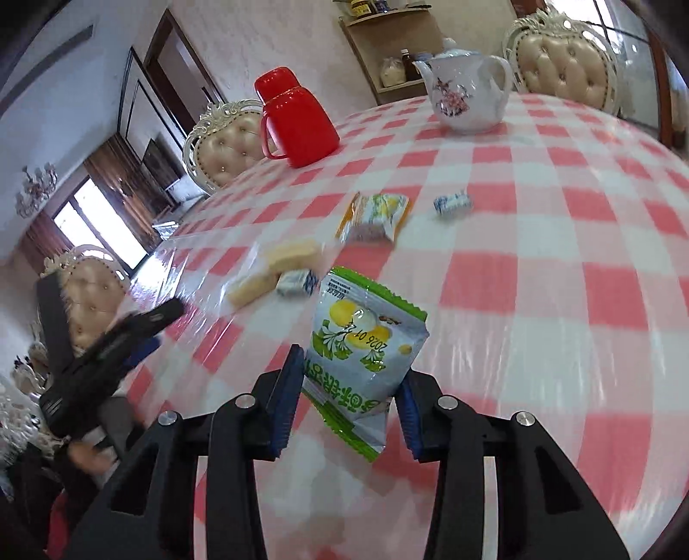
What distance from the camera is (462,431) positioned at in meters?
0.06

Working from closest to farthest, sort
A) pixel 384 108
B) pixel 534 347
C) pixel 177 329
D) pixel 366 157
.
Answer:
pixel 534 347 < pixel 177 329 < pixel 366 157 < pixel 384 108

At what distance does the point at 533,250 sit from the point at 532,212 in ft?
0.18

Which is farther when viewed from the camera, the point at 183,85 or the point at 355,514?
the point at 183,85

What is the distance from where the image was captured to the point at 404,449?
122 millimetres

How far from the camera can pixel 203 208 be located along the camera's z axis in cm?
73.2

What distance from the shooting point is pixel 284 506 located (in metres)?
0.12

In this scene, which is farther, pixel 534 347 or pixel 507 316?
pixel 507 316

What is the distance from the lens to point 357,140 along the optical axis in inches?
20.78

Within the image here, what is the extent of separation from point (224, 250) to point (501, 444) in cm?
43.3

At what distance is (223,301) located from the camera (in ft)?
0.97

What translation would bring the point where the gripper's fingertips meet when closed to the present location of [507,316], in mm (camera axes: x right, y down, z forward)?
(103, -17, 18)

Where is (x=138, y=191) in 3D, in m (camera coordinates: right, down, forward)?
(-3.968, -1.813, 3.673)

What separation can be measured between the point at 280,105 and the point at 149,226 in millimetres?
5062

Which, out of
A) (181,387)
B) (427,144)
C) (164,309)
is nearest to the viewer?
(164,309)

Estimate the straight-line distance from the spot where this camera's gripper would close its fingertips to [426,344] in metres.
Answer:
0.06

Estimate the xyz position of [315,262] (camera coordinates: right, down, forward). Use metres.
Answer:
(-0.029, -0.023, 0.250)

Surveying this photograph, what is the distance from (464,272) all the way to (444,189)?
0.431 ft

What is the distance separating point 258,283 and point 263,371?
0.317 ft

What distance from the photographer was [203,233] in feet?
1.73

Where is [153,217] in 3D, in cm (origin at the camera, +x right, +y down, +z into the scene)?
(-372.8, -132.8, 402.3)

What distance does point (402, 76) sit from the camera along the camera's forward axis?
88.8 centimetres

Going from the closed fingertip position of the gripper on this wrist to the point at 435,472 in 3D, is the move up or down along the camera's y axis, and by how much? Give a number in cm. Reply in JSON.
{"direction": "down", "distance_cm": 5.9}

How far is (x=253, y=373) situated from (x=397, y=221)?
0.18 m

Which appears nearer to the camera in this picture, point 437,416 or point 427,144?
point 437,416

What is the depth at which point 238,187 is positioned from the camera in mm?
686

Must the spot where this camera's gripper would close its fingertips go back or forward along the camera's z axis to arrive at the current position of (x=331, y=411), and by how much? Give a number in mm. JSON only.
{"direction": "back", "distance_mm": 24}
